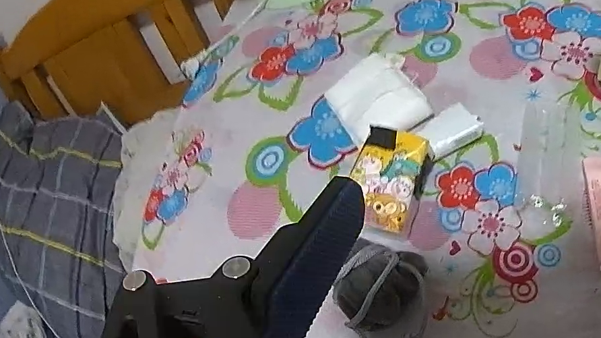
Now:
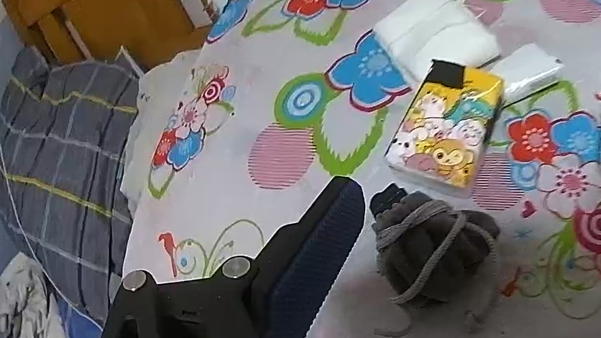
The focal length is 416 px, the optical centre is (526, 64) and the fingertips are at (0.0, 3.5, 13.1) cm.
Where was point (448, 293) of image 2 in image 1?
[389, 318]
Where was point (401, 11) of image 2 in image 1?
[347, 77]
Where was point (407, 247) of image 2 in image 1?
[353, 282]
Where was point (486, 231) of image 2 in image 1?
[416, 268]
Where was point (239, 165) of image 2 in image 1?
[219, 219]
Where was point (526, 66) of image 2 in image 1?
[452, 125]
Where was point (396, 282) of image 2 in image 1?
[347, 309]
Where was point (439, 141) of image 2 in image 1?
[377, 195]
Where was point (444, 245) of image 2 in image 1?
[380, 280]
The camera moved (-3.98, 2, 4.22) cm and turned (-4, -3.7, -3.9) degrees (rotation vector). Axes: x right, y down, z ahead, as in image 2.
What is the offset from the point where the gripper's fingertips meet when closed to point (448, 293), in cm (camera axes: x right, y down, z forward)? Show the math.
In image 1: (389, 318)
Lens distortion: too large to triangulate
Depth by eye ≈ 16.9 cm
Right of the camera ≈ -3.6 cm
Down from the camera ≈ 10.6 cm
From the fingertips = (right, down, depth) - fingertips = (-3.6, 10.6, 16.9) - (0.0, 3.5, 13.1) = (-3.6, 7.1, 3.8) cm
Would closing now pinch that exact spot? no
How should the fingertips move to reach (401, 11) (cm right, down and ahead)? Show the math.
In image 1: (347, 77)
Lens distortion: too large to triangulate
Depth by eye ≈ 31.7 cm
Right of the camera ≈ -9.9 cm
Down from the camera ≈ -4.2 cm
From the fingertips = (right, down, depth) - fingertips = (-9.9, -4.2, 31.7) - (0.0, 3.5, 13.1) = (-9.9, -7.7, 18.6) cm
Would closing now pinch that exact spot? no
